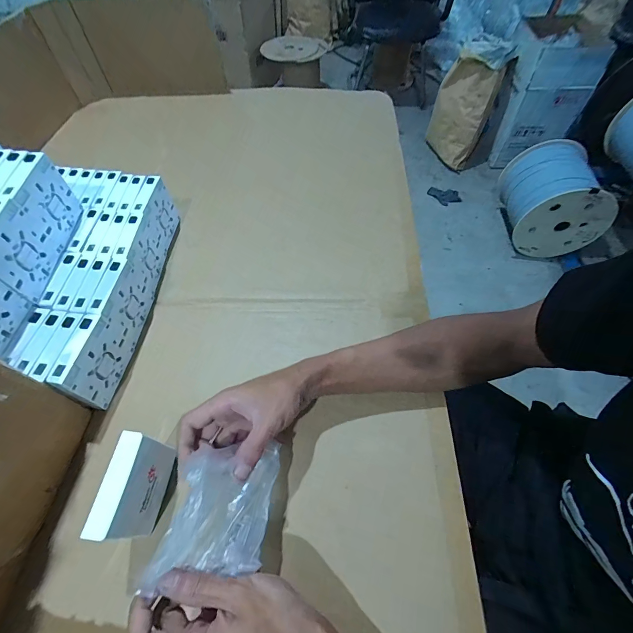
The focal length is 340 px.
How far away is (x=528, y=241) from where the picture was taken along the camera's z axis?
4.599 ft

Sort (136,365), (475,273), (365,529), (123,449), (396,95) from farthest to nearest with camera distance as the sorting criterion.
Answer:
(396,95), (475,273), (136,365), (365,529), (123,449)

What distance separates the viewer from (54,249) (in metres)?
0.433

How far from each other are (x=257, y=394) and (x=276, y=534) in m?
0.140

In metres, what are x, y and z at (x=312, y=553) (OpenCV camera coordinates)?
(-0.004, 0.236, 0.337)

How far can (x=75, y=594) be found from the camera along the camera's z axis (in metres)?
0.325

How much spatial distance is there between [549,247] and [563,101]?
0.767m

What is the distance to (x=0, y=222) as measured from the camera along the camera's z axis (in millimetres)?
364

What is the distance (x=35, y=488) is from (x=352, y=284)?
44.0 cm

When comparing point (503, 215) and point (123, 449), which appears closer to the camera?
point (123, 449)

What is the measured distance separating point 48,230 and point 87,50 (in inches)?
24.33

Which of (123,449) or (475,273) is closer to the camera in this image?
(123,449)

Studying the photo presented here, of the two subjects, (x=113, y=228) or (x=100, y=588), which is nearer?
(x=100, y=588)

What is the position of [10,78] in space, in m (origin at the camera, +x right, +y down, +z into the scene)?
(-0.658, -0.512, 0.727)

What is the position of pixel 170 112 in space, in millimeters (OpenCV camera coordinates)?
(-353, -492, 815)

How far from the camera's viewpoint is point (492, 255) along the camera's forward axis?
1.478m

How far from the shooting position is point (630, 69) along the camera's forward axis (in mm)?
1249

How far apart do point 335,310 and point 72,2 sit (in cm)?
87.8

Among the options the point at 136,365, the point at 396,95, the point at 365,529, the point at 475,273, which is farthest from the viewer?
the point at 396,95

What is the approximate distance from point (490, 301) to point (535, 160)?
592mm

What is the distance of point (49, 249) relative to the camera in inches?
16.74

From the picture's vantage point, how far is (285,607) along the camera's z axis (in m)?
0.261

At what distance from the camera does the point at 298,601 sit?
0.270 m
